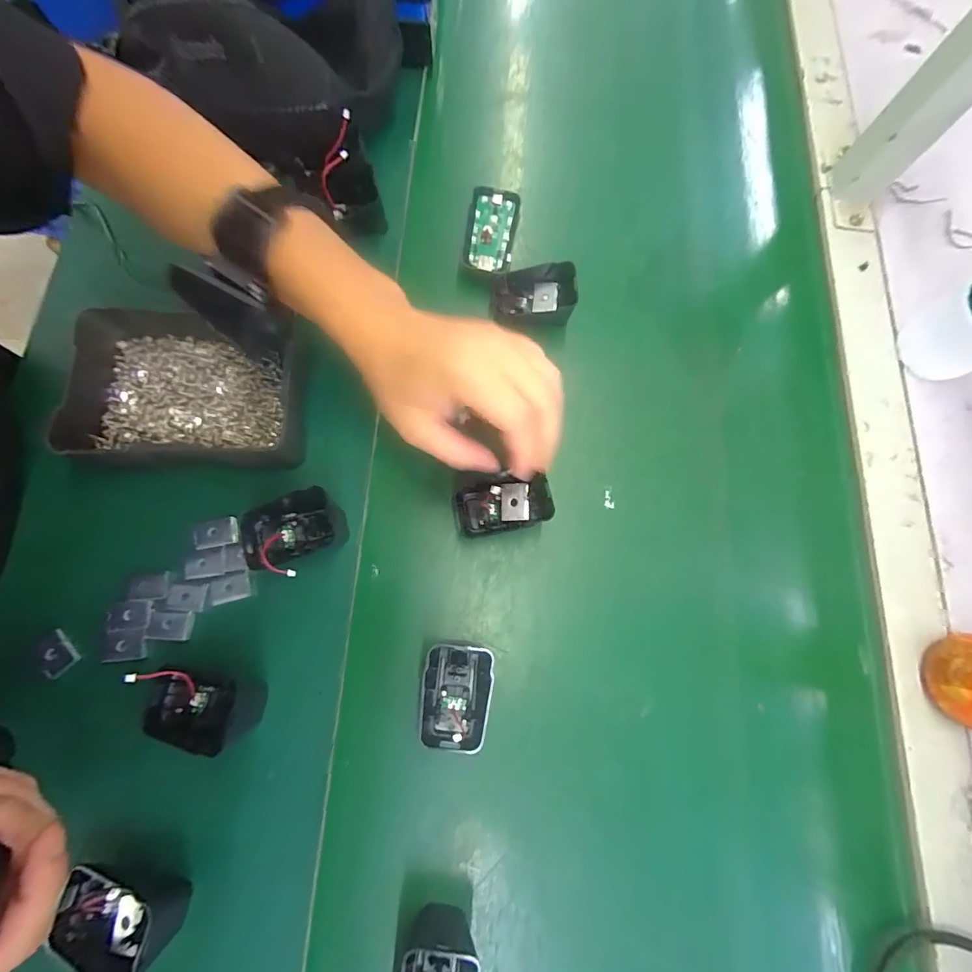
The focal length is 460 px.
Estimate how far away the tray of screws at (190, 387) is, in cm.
35.7
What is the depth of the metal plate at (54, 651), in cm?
32.3
